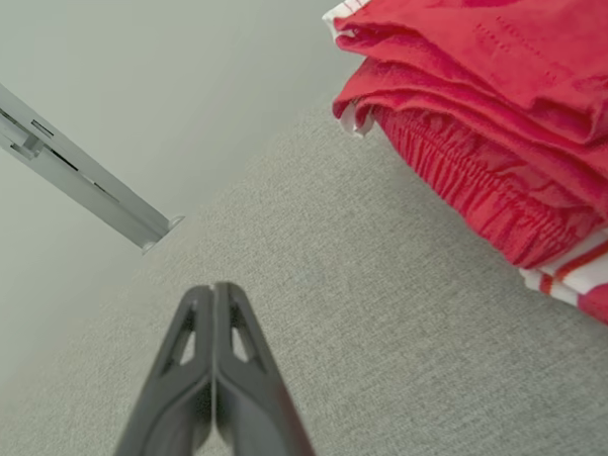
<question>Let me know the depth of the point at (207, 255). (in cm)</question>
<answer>36.5 centimetres</answer>
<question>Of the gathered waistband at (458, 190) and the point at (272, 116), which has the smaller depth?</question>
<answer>The gathered waistband at (458, 190)</answer>
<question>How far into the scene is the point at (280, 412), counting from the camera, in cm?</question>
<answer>7.1 centimetres</answer>
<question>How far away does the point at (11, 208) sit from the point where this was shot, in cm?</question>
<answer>73.0 centimetres</answer>
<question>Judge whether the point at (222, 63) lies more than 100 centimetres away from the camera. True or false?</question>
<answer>False</answer>
